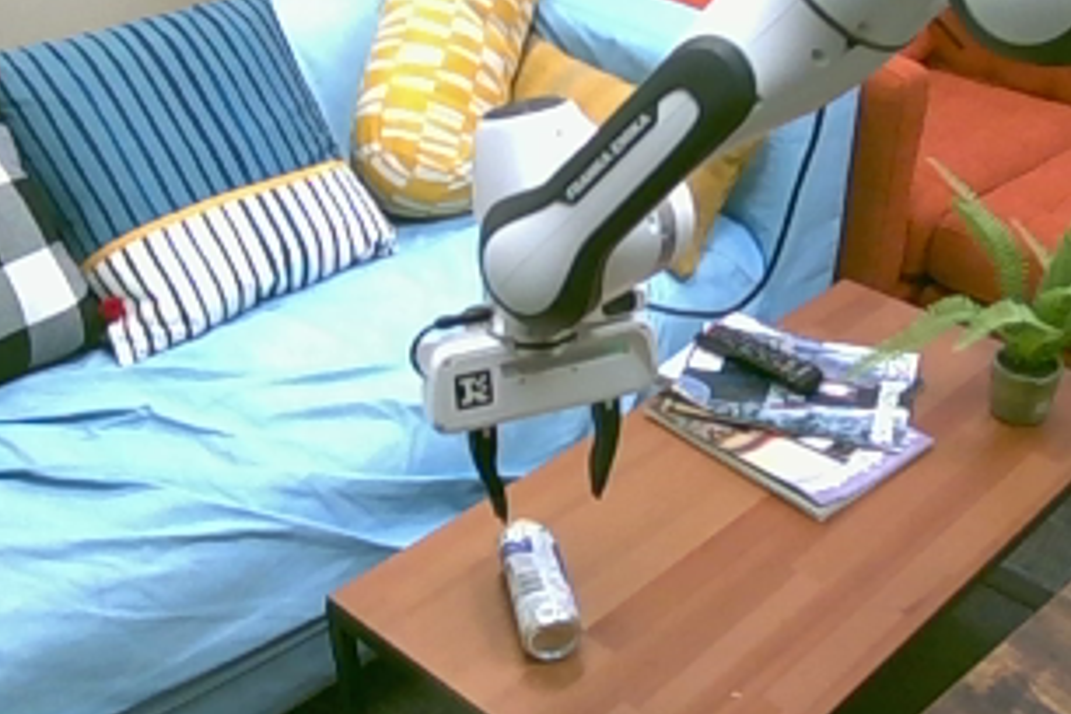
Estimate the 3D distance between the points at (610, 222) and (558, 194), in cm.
4.2
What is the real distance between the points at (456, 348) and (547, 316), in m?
0.17
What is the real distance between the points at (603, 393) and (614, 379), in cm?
1.5
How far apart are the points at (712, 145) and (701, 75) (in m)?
0.04
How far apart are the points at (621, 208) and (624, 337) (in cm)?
26.3
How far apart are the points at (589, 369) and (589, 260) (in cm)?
23.4
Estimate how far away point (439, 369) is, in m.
1.10
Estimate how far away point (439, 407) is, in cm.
111.5
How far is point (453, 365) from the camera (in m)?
1.10
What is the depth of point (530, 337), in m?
1.09
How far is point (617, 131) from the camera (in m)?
0.88
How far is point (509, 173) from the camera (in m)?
1.03
